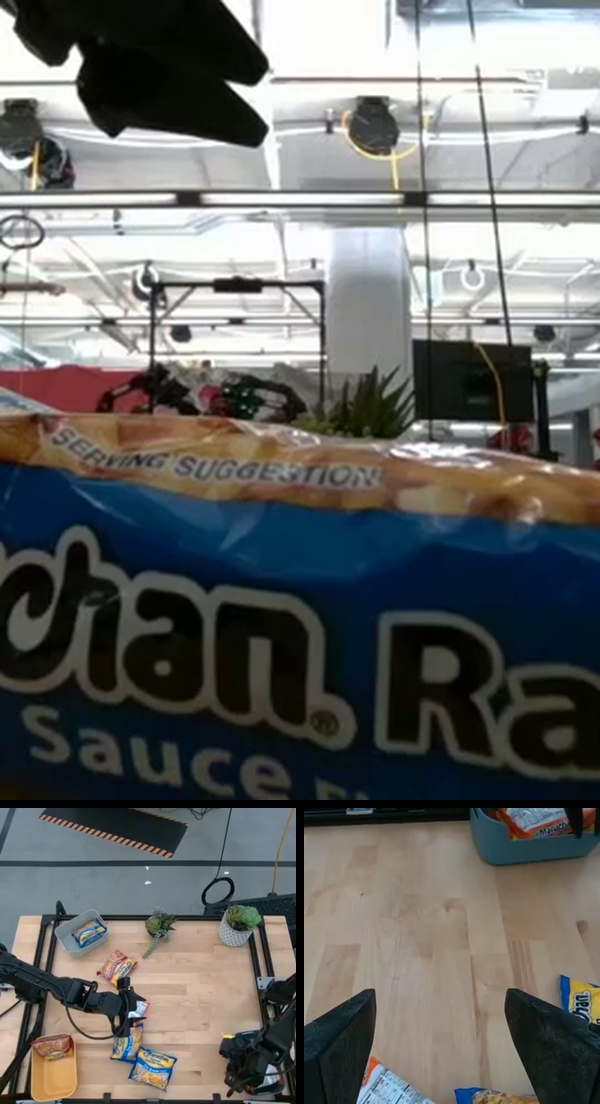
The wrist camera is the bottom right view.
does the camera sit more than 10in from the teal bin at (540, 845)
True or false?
true

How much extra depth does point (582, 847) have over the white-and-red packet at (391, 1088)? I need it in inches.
About 8.2in further away.

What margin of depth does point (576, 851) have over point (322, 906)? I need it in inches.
Around 2.2in, I think.

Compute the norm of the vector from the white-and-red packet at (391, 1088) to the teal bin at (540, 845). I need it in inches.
Close to 14.5in.

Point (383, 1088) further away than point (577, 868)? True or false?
false

